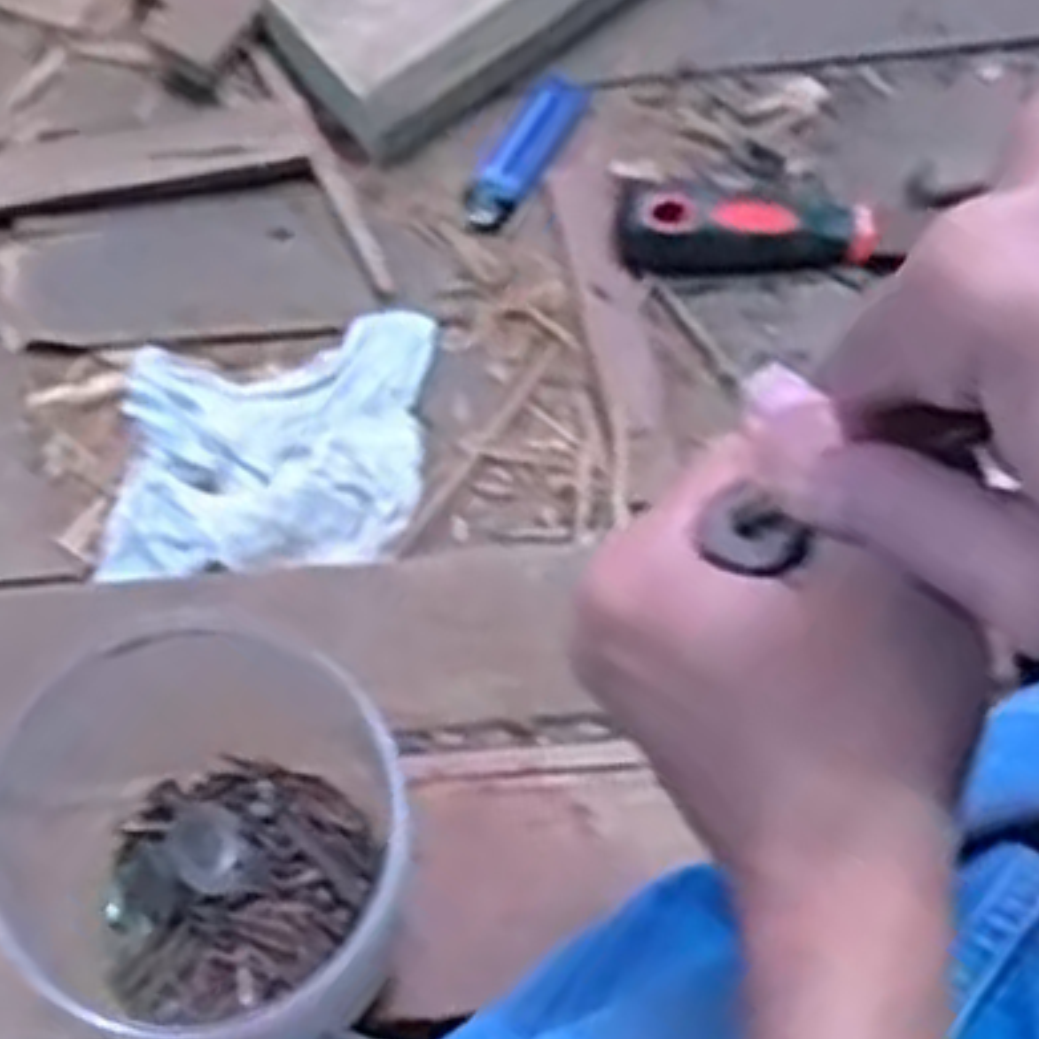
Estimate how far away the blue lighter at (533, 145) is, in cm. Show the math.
Edges: (573, 83), (469, 230)
Actual size ≈ 7.8 cm
Apparent size = √((573 - 469)² + (230 - 83)²) = 180 px
Focal length ≈ 1650 px
Distance = focal length · actual size / apparent size = 1650 · 7.8 / 180 = 71.5 cm
